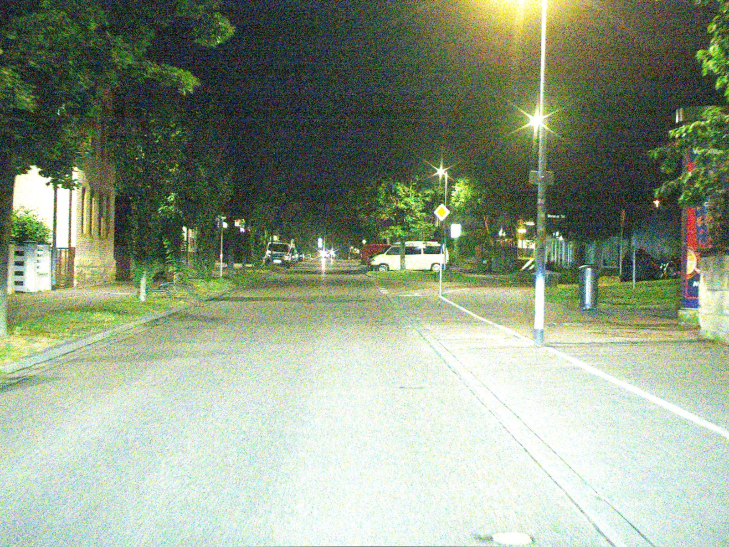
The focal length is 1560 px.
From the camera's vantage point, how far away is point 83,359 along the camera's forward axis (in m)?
22.5

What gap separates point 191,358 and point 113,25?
4749mm

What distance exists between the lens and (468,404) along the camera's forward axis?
15.8m

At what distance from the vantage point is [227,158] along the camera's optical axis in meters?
58.0

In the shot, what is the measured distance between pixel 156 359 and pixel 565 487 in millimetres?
12867

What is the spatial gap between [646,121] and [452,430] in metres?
60.7

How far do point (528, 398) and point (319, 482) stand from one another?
5.91m

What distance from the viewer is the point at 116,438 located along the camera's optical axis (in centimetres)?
1274

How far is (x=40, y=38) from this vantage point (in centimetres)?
2126

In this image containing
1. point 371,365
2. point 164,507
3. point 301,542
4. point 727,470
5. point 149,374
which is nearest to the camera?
point 301,542

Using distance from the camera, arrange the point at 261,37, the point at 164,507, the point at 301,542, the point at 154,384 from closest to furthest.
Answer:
the point at 301,542
the point at 164,507
the point at 154,384
the point at 261,37

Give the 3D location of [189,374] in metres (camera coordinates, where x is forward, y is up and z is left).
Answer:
(19.51, -1.26, 2.18)

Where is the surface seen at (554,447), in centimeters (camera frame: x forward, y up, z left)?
(1197, -133, -146)

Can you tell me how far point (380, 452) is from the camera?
1197 cm

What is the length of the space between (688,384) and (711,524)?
872 centimetres

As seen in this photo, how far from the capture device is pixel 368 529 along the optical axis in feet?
28.5

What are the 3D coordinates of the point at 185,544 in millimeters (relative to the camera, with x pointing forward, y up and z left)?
(8242, -1422, 946)

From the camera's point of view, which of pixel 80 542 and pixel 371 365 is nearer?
pixel 80 542

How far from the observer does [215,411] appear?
15.1 m

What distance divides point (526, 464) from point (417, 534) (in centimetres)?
293

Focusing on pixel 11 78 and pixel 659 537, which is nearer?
pixel 659 537

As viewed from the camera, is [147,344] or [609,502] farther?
[147,344]

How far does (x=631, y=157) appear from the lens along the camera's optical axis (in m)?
72.6
